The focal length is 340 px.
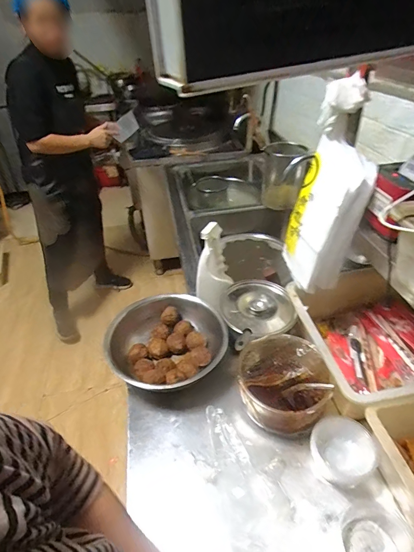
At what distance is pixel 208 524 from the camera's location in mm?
535

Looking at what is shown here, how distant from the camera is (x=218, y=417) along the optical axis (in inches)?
25.85

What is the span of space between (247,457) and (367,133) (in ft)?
3.091

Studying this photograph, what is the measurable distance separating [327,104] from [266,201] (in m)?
0.831

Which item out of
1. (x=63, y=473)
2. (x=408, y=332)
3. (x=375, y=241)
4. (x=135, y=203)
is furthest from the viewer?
(x=135, y=203)

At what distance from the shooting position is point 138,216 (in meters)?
2.669

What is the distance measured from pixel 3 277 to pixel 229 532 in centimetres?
221.7

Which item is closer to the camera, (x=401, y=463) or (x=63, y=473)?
(x=63, y=473)

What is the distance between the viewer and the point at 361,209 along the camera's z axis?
0.620 m

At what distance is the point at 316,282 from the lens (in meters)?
0.722

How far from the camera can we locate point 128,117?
1591mm

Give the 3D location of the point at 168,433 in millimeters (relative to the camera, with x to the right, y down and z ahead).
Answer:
(-75, 304, 652)

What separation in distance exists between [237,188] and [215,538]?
4.823 ft

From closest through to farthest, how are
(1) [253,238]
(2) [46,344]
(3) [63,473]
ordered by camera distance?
(3) [63,473]
(1) [253,238]
(2) [46,344]

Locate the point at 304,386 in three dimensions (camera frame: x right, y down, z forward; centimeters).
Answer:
(18.0, 20.4, 62.6)

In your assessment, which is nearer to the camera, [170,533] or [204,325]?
[170,533]

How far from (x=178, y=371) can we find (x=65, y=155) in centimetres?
118.0

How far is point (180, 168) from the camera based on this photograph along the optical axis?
1915mm

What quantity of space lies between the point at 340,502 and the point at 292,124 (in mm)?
1709

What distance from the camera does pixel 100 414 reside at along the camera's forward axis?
153.5 centimetres

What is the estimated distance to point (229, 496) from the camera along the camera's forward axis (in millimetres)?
559

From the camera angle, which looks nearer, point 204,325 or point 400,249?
point 400,249

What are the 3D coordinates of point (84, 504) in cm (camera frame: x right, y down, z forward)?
(-12.9, 23.9, 35.5)
